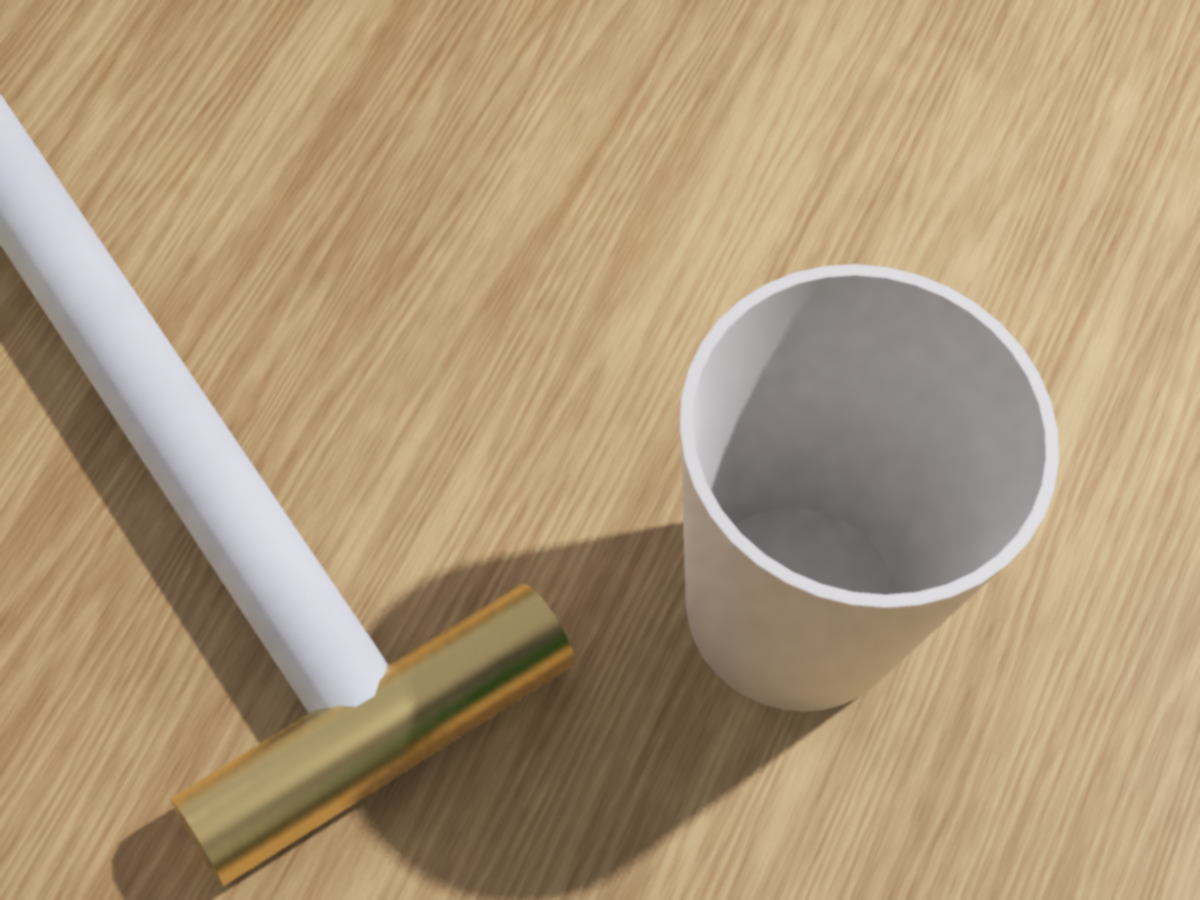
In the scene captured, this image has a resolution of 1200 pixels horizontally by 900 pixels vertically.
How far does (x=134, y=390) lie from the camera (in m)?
0.595

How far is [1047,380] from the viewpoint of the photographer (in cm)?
64.5

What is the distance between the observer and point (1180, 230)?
2.206ft

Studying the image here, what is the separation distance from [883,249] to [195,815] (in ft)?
0.900

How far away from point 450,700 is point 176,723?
0.257 feet

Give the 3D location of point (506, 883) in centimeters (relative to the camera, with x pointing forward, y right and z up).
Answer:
(56.6, -2.5, -11.6)

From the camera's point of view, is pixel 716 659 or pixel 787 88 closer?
pixel 716 659

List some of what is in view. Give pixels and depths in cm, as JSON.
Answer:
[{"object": "hammer", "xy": [262, 562], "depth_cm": 57.4}]

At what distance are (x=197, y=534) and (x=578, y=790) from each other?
0.126 m

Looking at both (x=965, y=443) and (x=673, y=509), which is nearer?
(x=965, y=443)

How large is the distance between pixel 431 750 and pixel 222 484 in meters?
0.094

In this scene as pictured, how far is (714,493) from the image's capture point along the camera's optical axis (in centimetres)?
58.0

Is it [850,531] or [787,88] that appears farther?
[787,88]

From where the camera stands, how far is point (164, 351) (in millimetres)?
603

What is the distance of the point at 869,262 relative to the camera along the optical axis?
0.659m

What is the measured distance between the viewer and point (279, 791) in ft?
1.791

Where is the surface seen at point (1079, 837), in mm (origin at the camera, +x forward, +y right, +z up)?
(583, 132, -106)

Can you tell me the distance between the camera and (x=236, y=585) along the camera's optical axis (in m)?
0.577
